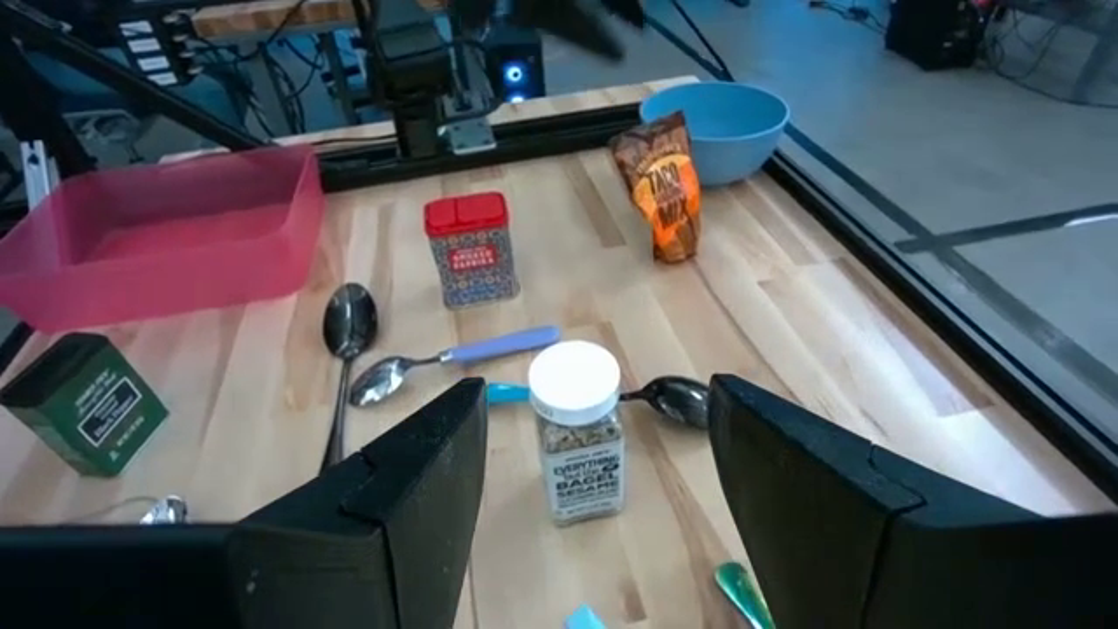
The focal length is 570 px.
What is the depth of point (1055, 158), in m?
2.25
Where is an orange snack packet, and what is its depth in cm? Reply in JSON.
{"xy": [664, 198], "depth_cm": 48.2}
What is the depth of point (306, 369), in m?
0.45
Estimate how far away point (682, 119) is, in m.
0.48
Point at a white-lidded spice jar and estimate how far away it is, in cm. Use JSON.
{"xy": [575, 428], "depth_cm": 27.4}
